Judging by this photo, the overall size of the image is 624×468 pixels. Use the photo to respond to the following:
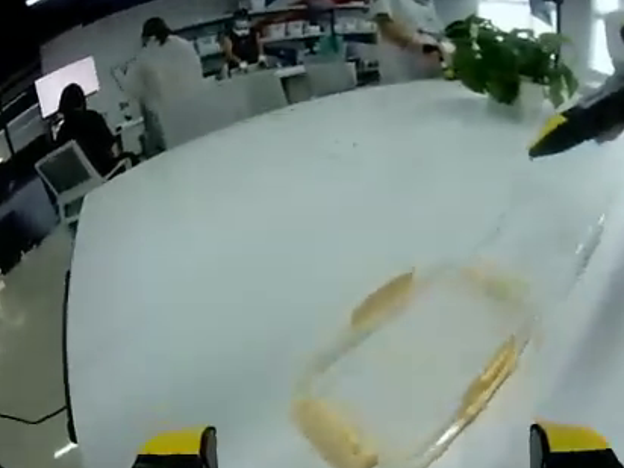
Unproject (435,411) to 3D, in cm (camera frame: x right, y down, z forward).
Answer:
(7.5, 11.2, 17.0)

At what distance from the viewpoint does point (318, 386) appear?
0.671 ft

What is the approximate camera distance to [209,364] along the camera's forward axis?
9.34 inches

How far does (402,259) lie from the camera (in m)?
0.30

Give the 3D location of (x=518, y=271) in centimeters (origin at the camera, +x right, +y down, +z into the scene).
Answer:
(19.4, 3.1, 25.7)

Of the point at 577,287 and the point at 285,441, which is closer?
the point at 285,441

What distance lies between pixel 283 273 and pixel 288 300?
4.0cm

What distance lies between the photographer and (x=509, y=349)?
16.6 cm

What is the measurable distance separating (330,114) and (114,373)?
2.679 ft

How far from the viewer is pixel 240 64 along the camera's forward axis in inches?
142.12

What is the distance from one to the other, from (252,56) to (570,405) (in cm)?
437.7

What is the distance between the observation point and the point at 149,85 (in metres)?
1.84

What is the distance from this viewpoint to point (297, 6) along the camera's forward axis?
4165 millimetres

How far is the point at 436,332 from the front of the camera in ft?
0.73

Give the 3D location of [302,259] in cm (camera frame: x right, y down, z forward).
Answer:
(-1.0, 2.6, 32.8)

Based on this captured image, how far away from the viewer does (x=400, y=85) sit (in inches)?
49.08

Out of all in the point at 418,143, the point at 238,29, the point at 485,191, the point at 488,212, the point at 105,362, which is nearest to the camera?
the point at 105,362

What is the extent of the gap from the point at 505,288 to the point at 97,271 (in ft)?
1.70

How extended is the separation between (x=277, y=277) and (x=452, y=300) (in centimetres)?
16.4

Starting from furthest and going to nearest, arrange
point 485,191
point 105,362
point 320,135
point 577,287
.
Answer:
1. point 320,135
2. point 485,191
3. point 105,362
4. point 577,287

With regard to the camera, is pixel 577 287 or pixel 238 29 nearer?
pixel 577 287

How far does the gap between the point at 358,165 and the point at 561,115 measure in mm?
338

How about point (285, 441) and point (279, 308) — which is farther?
point (279, 308)
